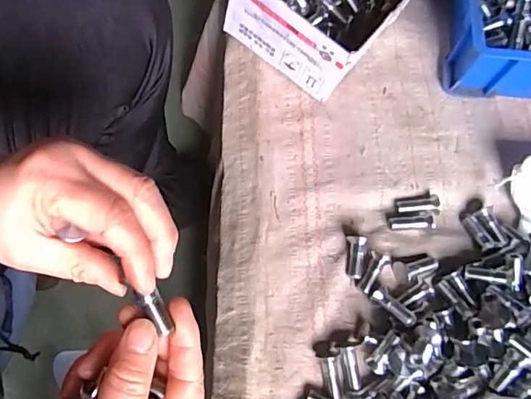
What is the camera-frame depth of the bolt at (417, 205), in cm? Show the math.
Edge pixels: (394, 203), (440, 204)
Physical size across the view ≈ 4.1 cm
Size in pixels = √((440 − 394)² + (204 − 203)²) = 46 px
Focal length ≈ 490 px
Depth = focal length × physical size ÷ size in pixels = 490 × 4.1 ÷ 46 = 43.7 cm
